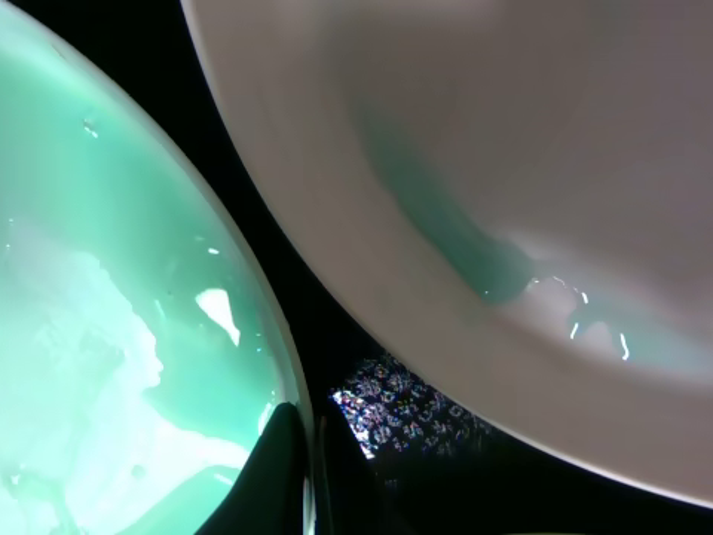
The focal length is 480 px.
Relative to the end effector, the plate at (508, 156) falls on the right.
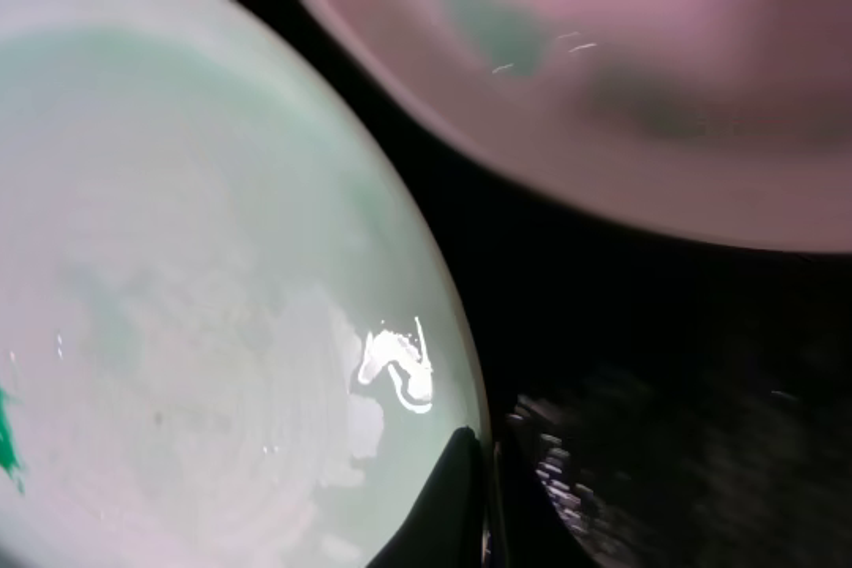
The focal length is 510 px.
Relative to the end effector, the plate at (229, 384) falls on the left.
